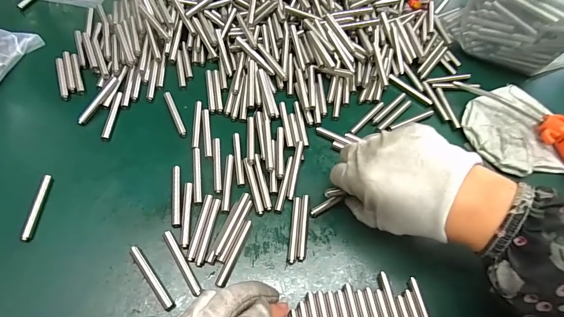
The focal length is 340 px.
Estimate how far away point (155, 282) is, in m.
0.26
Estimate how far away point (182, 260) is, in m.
0.27
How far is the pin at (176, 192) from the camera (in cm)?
30.1
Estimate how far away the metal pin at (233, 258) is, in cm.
28.2
